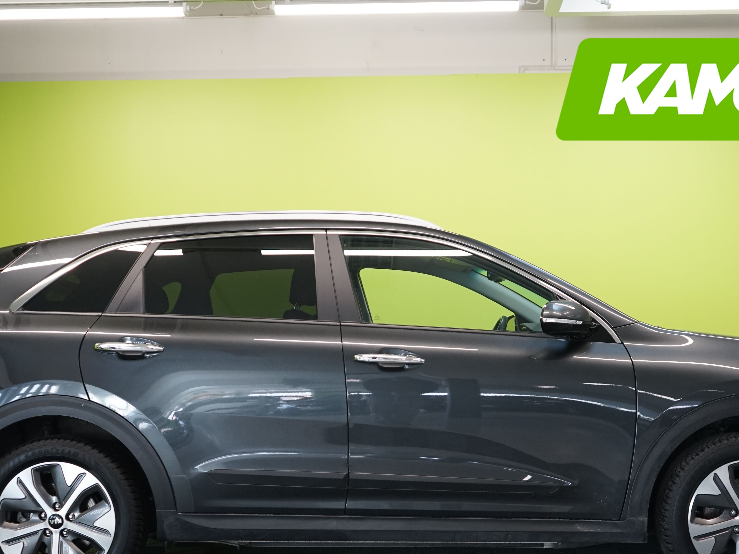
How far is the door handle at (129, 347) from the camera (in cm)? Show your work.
Edge pixels: (93, 347), (163, 347)
Actual size ≈ 27.0 cm
Size in pixels = 163 - 93 = 70 px
Focal length ≈ 990 px
Distance from the camera = focal length × actual size / size in pixels = 990 × 27.0 / 70 = 381.9 cm
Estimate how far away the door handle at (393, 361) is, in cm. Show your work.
Edge pixels: (355, 360), (424, 359)
Actual size ≈ 26.8 cm
Size in pixels = √((424 - 355)² + (360 - 359)²) = 69 px
Distance from the camera = focal length × actual size / size in pixels = 990 × 26.8 / 69 = 384.5 cm
